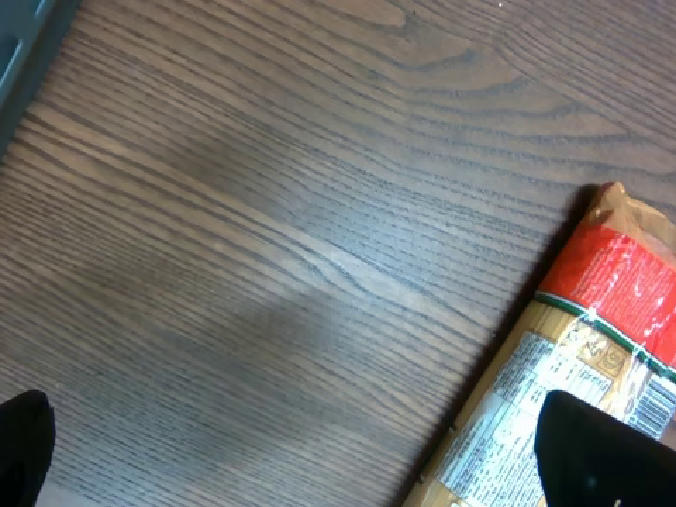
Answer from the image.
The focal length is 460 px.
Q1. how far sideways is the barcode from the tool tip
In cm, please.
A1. 16.6 centimetres right, more or less.

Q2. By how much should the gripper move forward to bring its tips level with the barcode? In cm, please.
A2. 8.3 centimetres ahead.

